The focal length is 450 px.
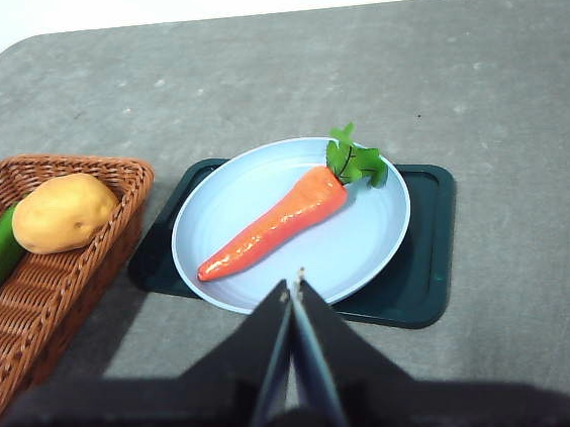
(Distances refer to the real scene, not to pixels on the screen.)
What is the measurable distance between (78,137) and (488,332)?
53.3cm

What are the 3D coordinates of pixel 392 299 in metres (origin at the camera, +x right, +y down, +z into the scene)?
(0.078, 0.062, 0.331)

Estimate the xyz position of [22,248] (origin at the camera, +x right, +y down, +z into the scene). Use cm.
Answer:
(-24.4, 3.3, 43.2)

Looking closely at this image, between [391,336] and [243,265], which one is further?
[243,265]

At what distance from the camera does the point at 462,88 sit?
0.495 m

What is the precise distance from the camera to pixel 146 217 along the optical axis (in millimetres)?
461

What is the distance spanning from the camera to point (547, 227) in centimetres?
35.0

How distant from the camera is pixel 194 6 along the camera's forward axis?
77.6cm

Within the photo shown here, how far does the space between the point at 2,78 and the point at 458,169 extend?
0.782 m

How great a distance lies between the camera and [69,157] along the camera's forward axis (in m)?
0.453

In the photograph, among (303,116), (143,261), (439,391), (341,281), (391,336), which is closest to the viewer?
(439,391)

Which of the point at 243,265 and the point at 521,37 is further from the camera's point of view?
the point at 521,37

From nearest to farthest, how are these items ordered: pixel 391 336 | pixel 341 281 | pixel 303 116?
pixel 391 336 → pixel 341 281 → pixel 303 116

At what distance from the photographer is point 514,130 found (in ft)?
1.414

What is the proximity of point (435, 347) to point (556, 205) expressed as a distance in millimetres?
161

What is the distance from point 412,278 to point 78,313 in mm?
260

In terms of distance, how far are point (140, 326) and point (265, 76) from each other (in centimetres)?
37.5

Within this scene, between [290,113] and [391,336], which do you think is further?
[290,113]

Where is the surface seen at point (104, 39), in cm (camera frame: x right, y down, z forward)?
(-32.4, -31.3, 82.3)

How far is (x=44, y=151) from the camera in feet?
1.946

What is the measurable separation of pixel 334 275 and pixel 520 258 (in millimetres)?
138

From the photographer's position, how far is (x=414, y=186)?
405 millimetres

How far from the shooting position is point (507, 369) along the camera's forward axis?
0.941 ft
